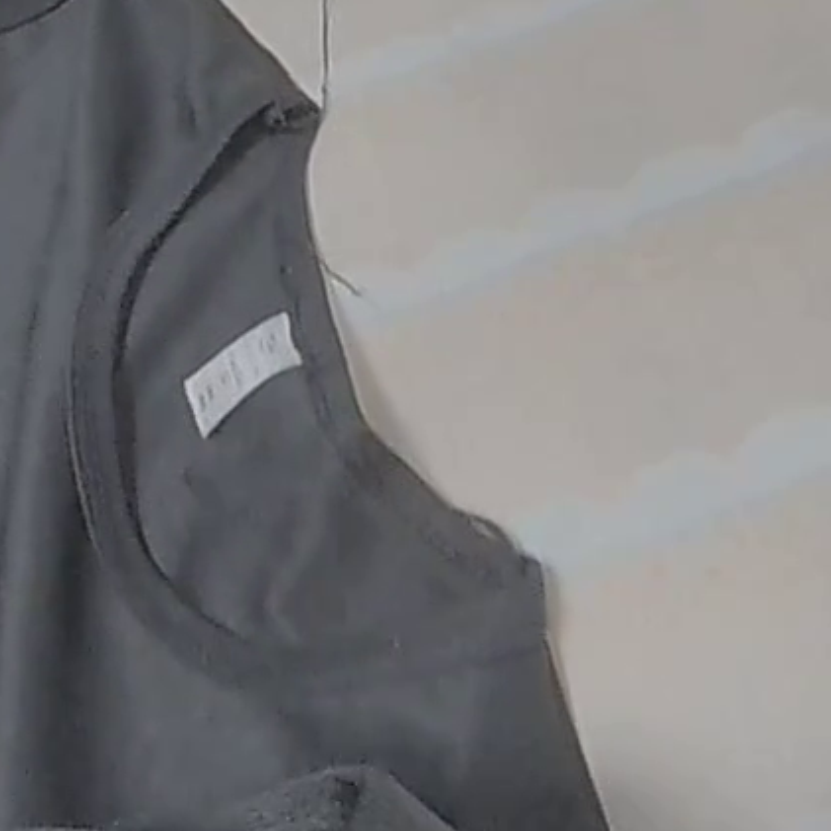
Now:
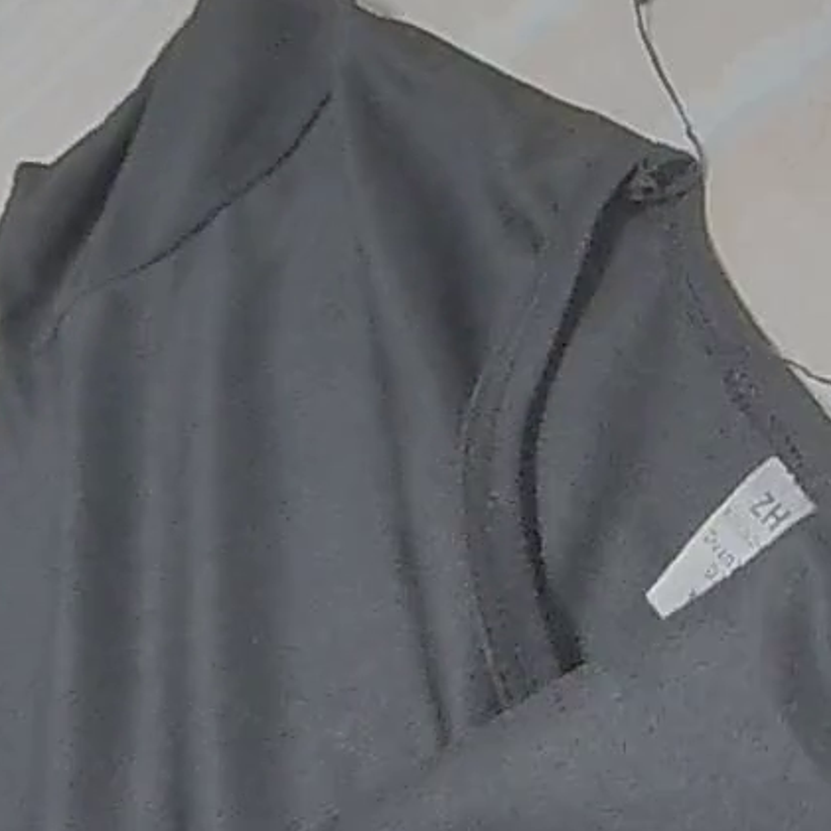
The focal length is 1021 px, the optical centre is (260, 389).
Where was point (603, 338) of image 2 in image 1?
[212, 213]
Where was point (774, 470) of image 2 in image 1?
[283, 322]
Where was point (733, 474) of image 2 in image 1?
[259, 318]
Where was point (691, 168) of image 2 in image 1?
[313, 114]
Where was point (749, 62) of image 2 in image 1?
[385, 49]
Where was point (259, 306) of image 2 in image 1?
out of view
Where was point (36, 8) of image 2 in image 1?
out of view
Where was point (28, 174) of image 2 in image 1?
out of view
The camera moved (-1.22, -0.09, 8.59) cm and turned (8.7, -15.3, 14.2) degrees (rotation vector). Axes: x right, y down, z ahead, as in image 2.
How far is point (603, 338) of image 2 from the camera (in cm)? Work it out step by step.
Match in image 1: (212, 213)
Lens distortion: too large to triangulate
Estimated depth ~ 19.6 cm
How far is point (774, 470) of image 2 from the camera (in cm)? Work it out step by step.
Match in image 1: (283, 322)
Lens distortion: too large to triangulate
Estimated depth ~ 15.8 cm
